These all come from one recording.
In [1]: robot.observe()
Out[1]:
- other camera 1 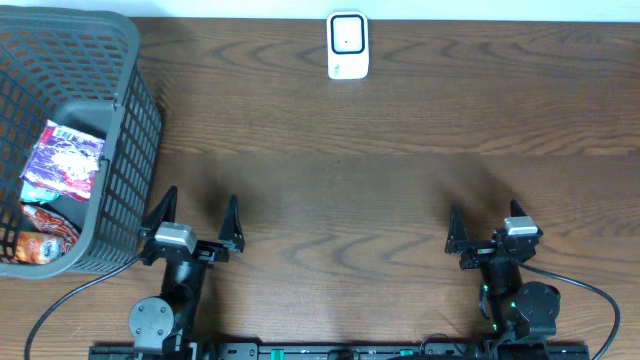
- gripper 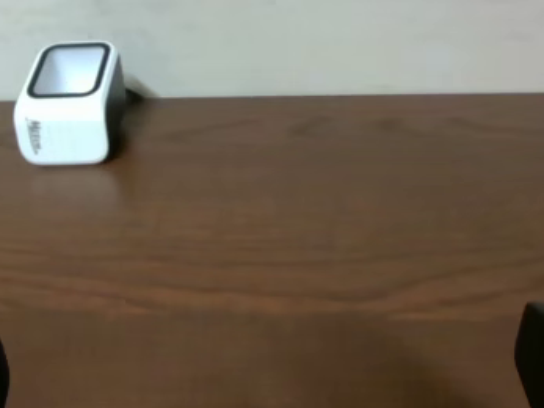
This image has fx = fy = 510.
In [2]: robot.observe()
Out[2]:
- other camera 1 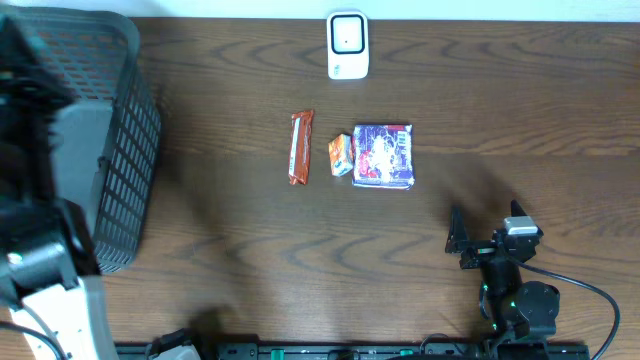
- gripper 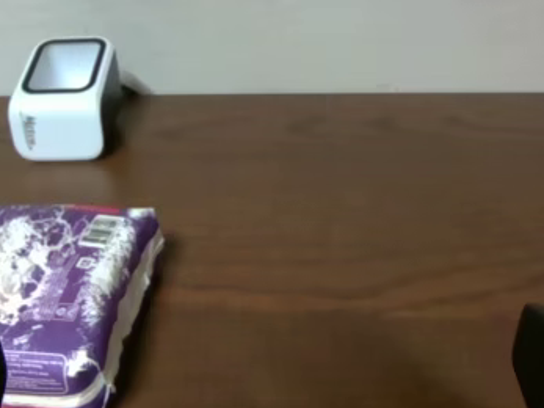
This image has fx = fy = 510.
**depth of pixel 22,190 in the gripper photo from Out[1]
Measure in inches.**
17.4

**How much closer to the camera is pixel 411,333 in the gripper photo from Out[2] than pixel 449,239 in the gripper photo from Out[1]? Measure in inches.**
2.8

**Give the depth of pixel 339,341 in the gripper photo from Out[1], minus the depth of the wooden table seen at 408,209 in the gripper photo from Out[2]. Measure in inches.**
-3.9

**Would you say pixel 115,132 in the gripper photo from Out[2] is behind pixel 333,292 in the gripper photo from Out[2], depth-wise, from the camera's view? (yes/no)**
Yes.

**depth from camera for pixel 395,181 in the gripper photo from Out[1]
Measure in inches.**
17.3

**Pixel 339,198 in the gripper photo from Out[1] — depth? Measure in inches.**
16.6

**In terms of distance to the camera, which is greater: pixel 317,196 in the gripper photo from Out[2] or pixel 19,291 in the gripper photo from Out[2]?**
pixel 317,196 in the gripper photo from Out[2]

